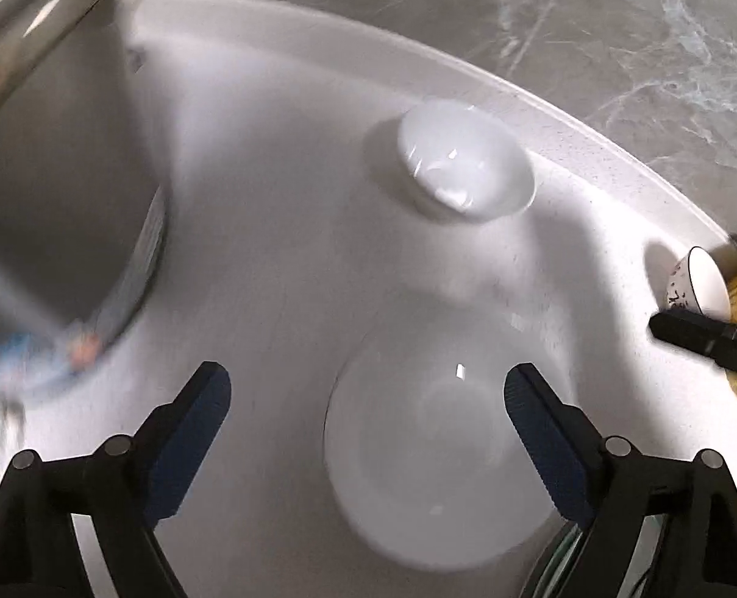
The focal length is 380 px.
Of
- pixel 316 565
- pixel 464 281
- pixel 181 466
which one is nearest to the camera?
pixel 181 466

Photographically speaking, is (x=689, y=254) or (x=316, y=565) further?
(x=689, y=254)

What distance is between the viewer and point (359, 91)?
302 millimetres

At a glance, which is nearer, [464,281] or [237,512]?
[237,512]

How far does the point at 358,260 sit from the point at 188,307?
0.110m

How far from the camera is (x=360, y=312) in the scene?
228 millimetres

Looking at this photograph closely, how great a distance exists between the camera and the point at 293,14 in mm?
251

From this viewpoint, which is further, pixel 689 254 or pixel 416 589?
pixel 689 254

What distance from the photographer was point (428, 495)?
20.3 cm

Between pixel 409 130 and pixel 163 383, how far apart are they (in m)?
0.266

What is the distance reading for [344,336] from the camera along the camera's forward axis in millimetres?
220

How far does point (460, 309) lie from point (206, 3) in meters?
0.346

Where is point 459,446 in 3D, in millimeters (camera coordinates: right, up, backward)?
(56, -92, -217)

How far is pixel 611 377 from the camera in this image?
0.824 ft

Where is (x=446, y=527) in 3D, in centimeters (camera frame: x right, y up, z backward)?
(4.7, -14.1, -19.7)

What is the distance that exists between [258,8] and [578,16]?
270 millimetres

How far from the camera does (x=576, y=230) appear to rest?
299 millimetres

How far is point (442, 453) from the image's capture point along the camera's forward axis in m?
0.213

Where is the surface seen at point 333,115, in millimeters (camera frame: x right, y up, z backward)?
(-29, 151, -284)

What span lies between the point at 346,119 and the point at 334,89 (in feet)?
0.136

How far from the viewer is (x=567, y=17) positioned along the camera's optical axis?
20.0 centimetres

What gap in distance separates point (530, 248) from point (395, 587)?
260 mm

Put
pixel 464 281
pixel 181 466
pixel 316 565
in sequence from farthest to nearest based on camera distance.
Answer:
pixel 464 281
pixel 316 565
pixel 181 466
